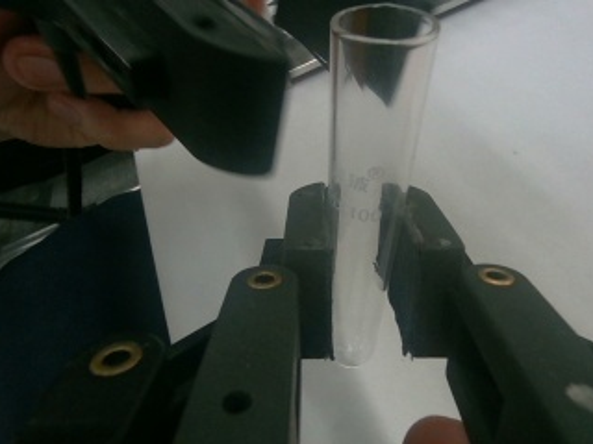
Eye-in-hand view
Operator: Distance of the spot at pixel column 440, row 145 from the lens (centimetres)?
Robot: 23.8 centimetres
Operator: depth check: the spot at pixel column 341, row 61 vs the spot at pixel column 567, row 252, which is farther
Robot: the spot at pixel column 567, row 252
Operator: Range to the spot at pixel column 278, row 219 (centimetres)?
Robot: 23.5 centimetres
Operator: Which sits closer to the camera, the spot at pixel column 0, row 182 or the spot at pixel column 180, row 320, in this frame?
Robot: the spot at pixel column 180, row 320
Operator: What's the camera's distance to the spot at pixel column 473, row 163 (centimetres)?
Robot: 22.3 centimetres
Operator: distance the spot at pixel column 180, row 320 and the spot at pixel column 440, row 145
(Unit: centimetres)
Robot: 17.7 centimetres
